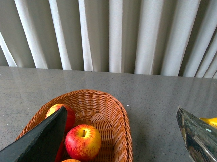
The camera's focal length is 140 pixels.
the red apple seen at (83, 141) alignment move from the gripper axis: 5.6 cm to the left, 15.6 cm down
